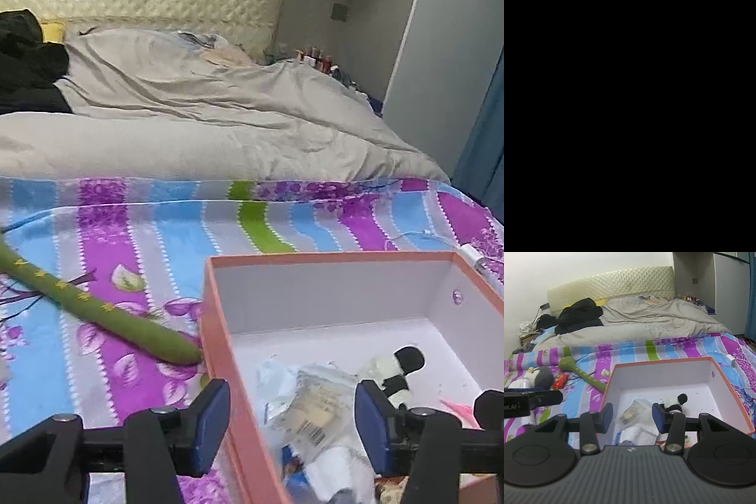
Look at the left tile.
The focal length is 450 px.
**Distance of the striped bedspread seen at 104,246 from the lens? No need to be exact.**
About 62 centimetres.

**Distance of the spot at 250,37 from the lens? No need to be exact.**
About 191 centimetres.

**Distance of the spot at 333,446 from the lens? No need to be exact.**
About 34 centimetres.

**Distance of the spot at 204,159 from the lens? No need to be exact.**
About 76 centimetres.

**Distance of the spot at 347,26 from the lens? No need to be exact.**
About 208 centimetres.

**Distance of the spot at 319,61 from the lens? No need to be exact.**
About 206 centimetres.

